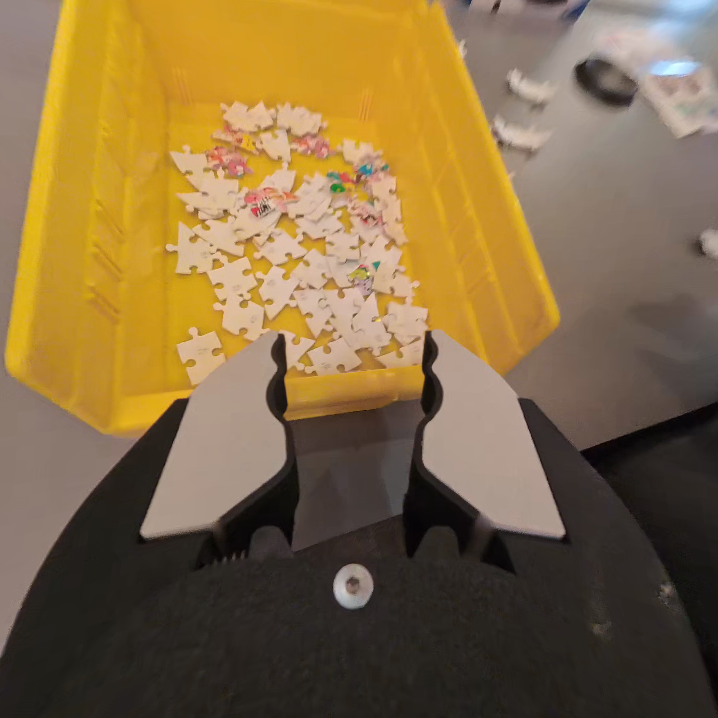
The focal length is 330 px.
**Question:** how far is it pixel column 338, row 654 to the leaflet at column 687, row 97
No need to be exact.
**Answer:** A straight line from pixel column 338, row 654 to the leaflet at column 687, row 97 would be 0.75 m long.

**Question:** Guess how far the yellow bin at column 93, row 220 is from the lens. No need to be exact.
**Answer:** The z-distance from the camera to the yellow bin at column 93, row 220 is 0.15 m.

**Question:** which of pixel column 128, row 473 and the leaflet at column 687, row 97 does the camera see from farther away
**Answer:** Measured from the camera, the farther of pixel column 128, row 473 and the leaflet at column 687, row 97 is the leaflet at column 687, row 97.

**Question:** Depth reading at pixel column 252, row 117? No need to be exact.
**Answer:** In this image, the depth of pixel column 252, row 117 is roughly 0.28 m.

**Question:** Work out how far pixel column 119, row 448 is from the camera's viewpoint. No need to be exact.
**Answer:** Pixel column 119, row 448 sits 0.19 m from the camera.

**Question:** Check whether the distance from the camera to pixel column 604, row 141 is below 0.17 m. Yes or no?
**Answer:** No

